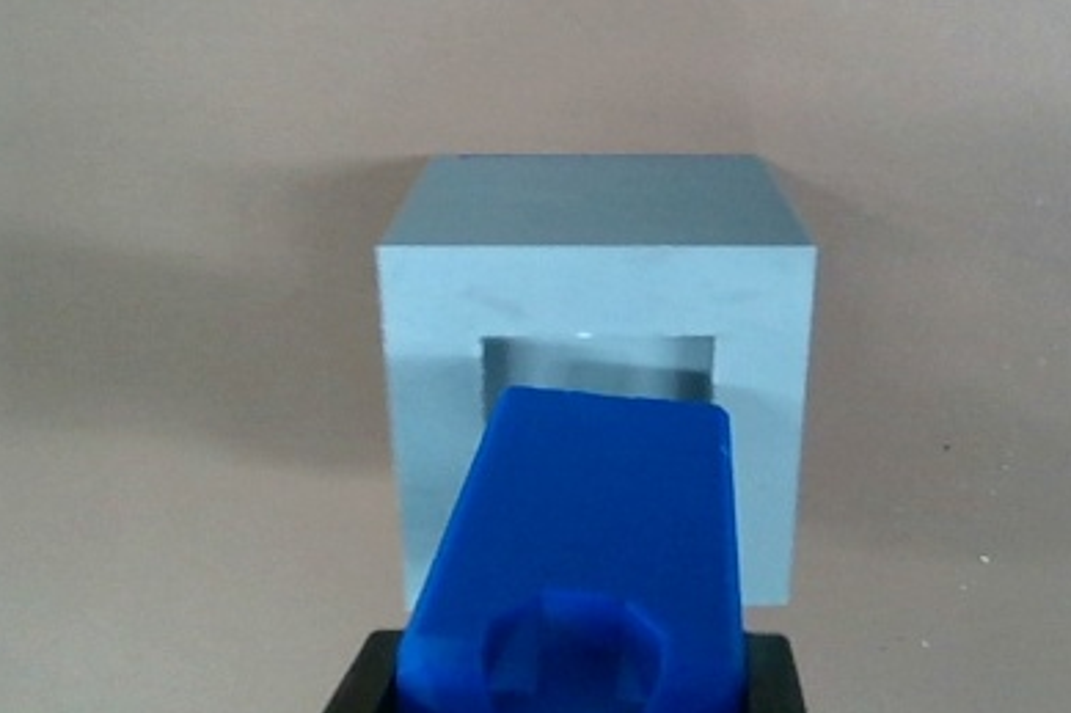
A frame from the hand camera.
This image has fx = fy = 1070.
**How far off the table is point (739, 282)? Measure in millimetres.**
~78 millimeters

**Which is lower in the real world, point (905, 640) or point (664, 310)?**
Point (905, 640)

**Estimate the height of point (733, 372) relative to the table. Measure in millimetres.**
~78 millimeters

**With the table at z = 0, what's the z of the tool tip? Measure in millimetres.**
~159 millimeters

